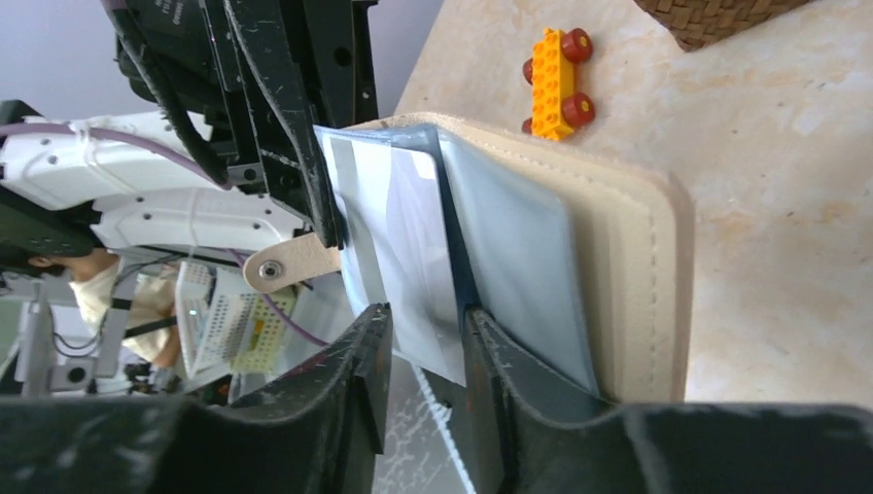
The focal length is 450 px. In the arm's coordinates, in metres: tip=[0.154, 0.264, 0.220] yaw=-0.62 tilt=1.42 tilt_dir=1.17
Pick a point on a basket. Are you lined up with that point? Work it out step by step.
Basket: pixel (701, 21)
Going straight down, the gripper lands at: (424, 311)
Error right in the image: about 0.062 m
Error up in the image: about 0.206 m
Image right, in the arm's axes = (cos(yaw), sin(yaw)) = (cos(-0.62), sin(-0.62)) = (0.814, -0.581)
Image up, in the arm's axes = (-sin(yaw), cos(yaw)) = (0.581, 0.814)
Move = error right * image right + error up * image up = 0.062 * (0.814, -0.581) + 0.206 * (0.581, 0.814) = (0.170, 0.132) m
New position = tip + move = (0.154, 0.264) + (0.170, 0.132) = (0.324, 0.396) m
Length of the move = sqrt(0.170^2 + 0.132^2) = 0.215 m
Lined up (within 0.02 m)? 0.215 >= 0.02, so no
